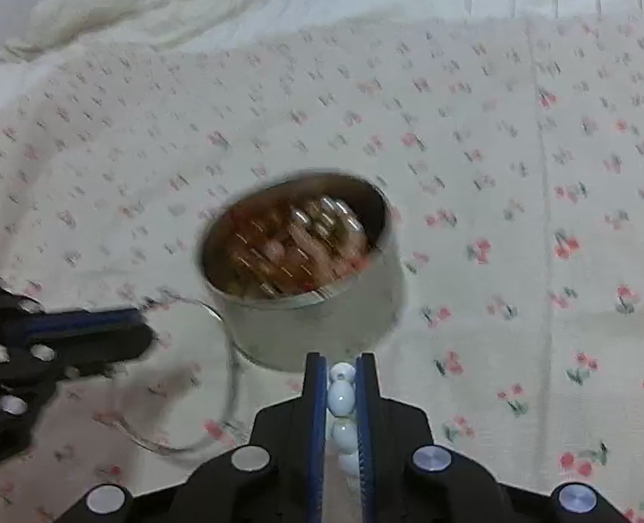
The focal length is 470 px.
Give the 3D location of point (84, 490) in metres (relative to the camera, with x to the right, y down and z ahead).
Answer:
(-0.121, 0.115, 0.192)

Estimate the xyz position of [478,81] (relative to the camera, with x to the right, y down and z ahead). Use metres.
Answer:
(0.128, -0.149, 0.348)

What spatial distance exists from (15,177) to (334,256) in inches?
15.48

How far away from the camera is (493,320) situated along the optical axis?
0.198m

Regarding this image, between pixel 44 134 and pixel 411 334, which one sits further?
pixel 44 134

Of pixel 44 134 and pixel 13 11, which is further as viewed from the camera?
pixel 13 11

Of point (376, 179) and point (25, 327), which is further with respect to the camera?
point (376, 179)

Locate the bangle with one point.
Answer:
(230,384)

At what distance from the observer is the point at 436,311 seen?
0.706ft

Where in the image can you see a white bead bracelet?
(342, 415)

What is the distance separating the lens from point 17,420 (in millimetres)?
114

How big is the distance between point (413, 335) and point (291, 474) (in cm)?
14.1

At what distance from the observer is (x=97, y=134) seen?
501mm

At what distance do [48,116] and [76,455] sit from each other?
1.381 ft

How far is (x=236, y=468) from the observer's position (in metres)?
0.076

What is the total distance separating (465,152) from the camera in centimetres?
29.1

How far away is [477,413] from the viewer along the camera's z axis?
174 mm

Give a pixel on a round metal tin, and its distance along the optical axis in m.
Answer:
[316,308], 0.189 m

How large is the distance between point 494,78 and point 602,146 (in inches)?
4.85

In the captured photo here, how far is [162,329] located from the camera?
0.256m
